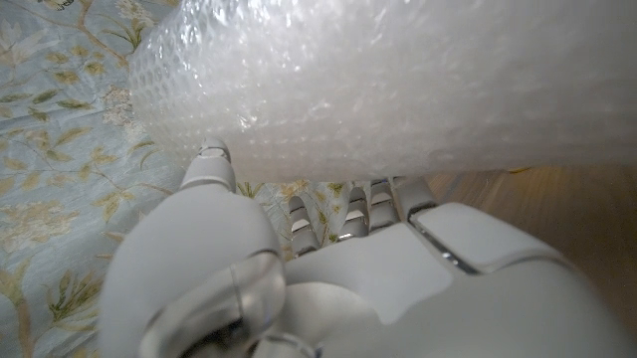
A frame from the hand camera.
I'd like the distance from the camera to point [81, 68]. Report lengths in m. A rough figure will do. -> That's 0.44m.
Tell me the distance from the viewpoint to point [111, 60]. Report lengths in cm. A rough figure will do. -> 48cm or so.
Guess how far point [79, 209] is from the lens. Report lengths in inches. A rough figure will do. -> Close to 14in.
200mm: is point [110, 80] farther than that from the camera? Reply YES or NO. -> YES.
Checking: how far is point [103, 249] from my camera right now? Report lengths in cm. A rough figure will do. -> The depth is 33cm.
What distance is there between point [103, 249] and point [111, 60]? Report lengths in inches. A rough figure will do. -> Best guess: 15in.
